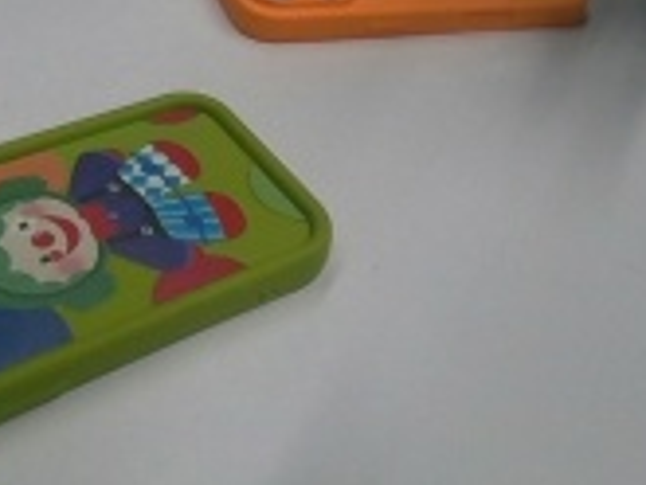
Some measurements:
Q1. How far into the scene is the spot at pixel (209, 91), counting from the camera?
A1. 285 millimeters

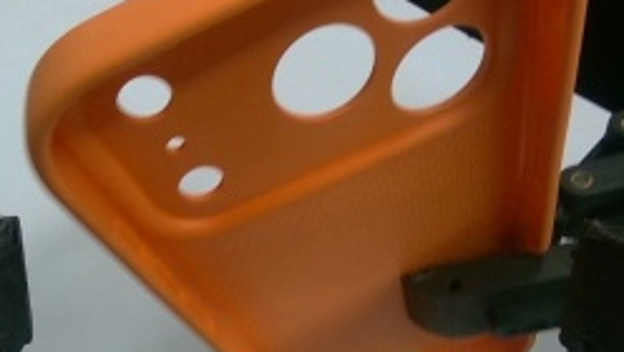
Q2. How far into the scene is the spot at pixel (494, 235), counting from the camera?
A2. 136 millimeters

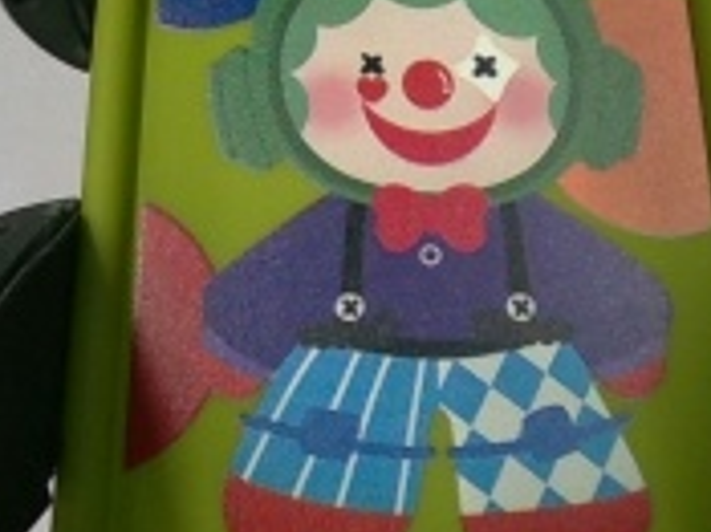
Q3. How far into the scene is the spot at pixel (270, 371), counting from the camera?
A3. 78 millimeters

